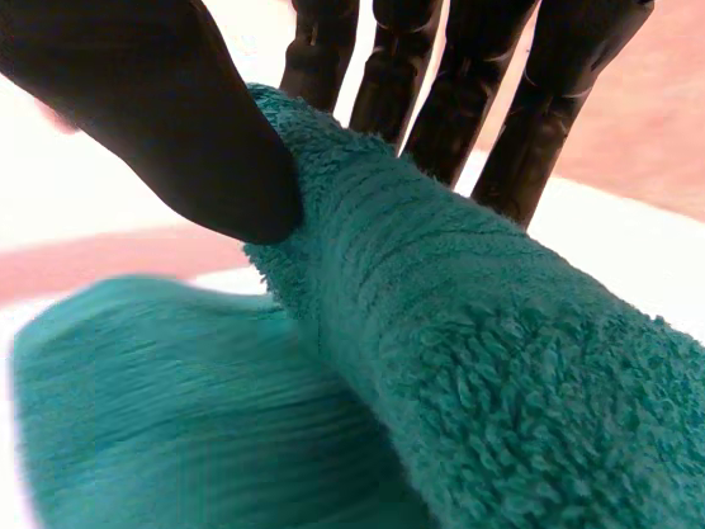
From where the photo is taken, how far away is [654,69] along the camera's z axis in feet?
1.892

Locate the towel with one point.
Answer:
(479, 372)

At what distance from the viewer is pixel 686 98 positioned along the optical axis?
558mm

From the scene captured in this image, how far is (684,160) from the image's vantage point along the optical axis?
0.569 m

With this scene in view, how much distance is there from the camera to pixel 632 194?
2.022 feet

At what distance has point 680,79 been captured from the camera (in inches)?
22.05

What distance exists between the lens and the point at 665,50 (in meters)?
0.566

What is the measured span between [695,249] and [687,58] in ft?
0.719

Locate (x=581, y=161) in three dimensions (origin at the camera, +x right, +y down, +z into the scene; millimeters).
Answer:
(299, -134, 658)

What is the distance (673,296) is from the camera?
1.250 ft

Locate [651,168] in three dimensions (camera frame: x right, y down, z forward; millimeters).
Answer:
(352, -114, 596)

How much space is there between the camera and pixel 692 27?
543 millimetres

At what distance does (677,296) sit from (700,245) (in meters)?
0.179
